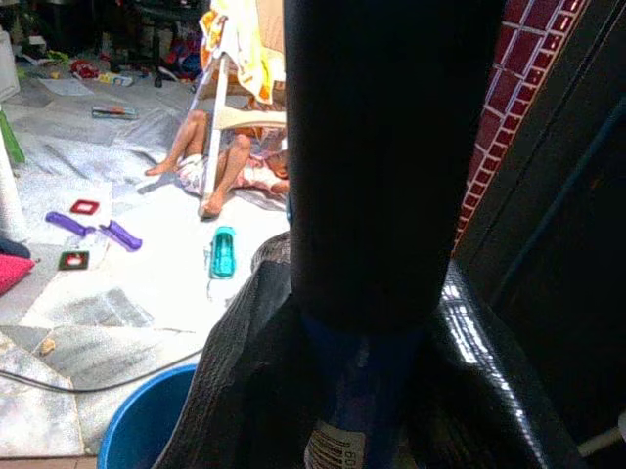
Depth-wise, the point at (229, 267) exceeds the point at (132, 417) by 60.6 cm.
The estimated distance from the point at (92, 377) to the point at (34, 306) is 27.1 cm.
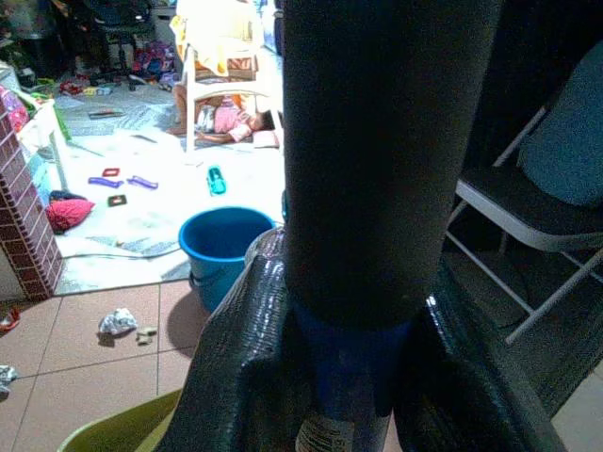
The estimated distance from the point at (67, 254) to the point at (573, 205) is 150.3 cm.
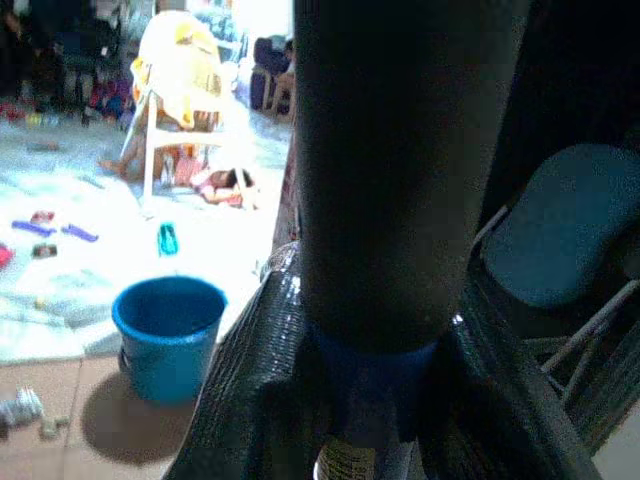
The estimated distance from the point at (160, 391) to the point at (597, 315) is 100.4 cm.
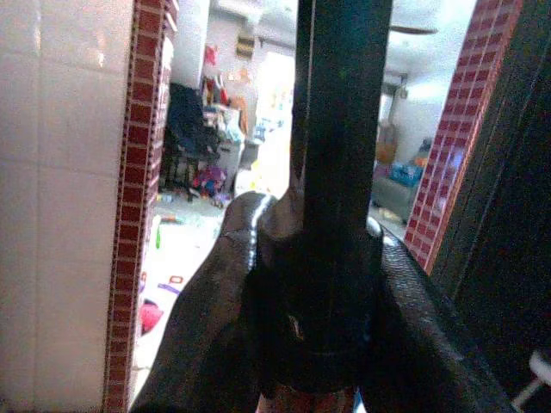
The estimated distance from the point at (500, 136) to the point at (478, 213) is 22.2 cm.
